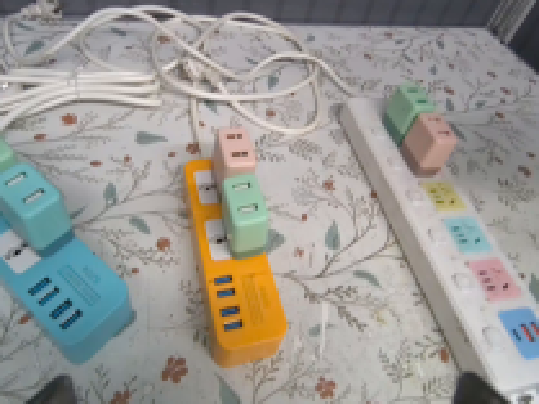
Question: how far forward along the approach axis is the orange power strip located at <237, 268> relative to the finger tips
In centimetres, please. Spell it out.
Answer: sixteen centimetres

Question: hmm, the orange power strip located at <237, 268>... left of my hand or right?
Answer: left

